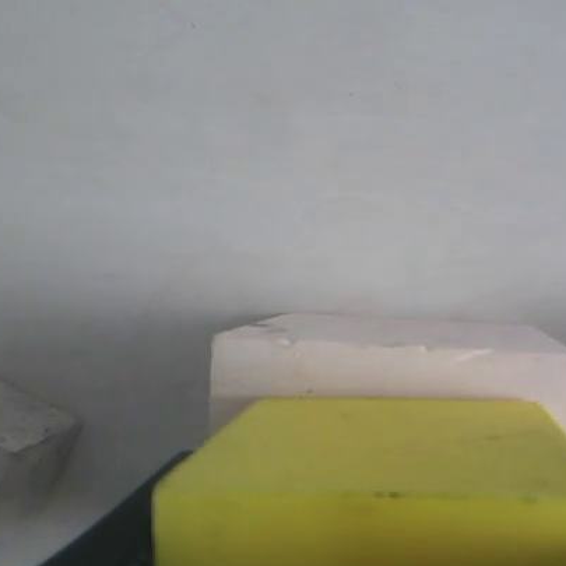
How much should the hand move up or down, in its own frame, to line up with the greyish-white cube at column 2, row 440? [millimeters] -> 36 mm down
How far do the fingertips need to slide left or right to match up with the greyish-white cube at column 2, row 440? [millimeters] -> 113 mm left
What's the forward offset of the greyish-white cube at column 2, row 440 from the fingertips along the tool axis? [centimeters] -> 8.1 cm
